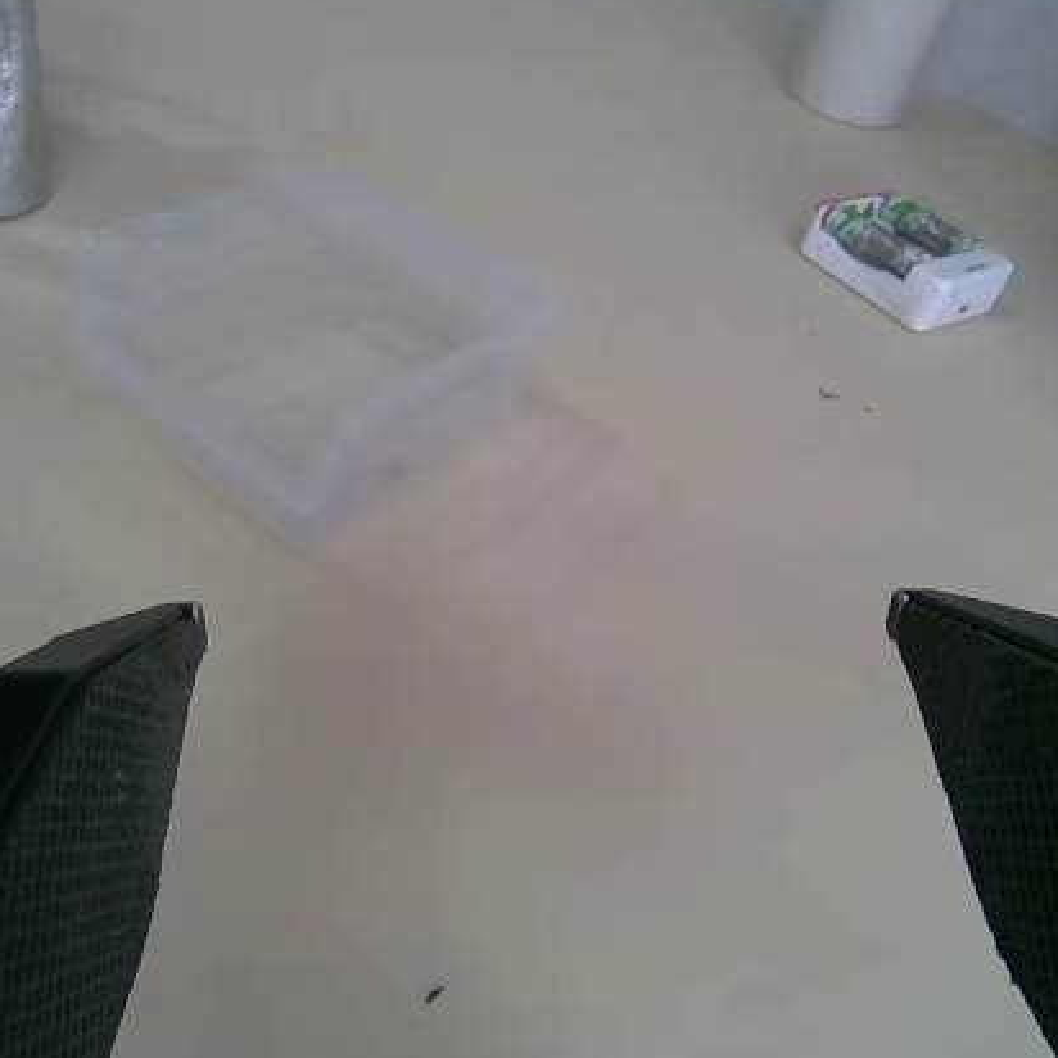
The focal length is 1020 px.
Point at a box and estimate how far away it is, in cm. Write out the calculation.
Pixel: (933, 283)
Opposite edges: (821, 208), (988, 309)
Size in pixels = √((988 - 821)² + (309 - 208)²) = 195 px
Actual size ≈ 8.7 cm
Distance from the camera = focal length × actual size / size in pixels = 1020 × 8.7 / 195 = 45.5 cm
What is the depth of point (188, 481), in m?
0.267
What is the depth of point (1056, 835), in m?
0.075
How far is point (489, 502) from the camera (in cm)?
29.0
